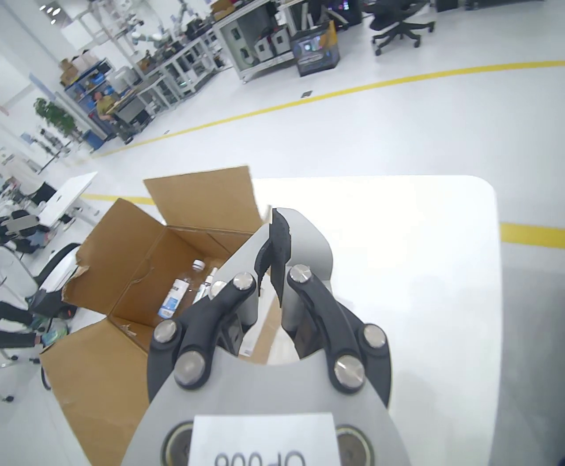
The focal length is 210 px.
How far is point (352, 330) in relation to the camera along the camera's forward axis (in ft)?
0.222

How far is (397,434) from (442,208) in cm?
49.0

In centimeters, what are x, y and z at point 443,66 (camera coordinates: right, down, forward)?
(146.2, -135.7, 164.3)

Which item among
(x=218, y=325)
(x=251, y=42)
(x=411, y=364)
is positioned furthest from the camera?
(x=251, y=42)

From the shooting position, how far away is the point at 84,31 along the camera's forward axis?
395.3cm

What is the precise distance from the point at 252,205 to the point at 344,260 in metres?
0.240

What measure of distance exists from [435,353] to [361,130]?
5.478ft

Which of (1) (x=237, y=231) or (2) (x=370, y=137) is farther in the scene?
(2) (x=370, y=137)

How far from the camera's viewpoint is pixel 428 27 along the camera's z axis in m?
1.997

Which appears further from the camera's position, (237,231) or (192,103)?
(192,103)

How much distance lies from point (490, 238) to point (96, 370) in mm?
677

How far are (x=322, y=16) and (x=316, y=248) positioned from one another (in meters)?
3.592

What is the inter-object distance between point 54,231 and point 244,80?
13.311 feet

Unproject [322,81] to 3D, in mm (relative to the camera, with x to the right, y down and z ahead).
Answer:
(571, -1658, 2381)

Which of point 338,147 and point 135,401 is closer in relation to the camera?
point 135,401

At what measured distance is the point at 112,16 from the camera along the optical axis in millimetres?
3725

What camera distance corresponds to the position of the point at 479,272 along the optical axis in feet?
1.071

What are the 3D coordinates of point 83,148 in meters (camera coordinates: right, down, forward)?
(-4.760, -1.921, 5.085)

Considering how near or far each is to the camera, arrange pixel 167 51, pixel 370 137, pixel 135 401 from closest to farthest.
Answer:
1. pixel 135 401
2. pixel 370 137
3. pixel 167 51

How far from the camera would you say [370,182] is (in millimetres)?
528

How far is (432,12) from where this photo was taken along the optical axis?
2306 mm

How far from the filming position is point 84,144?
5016 mm

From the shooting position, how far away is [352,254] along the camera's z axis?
17.59 inches
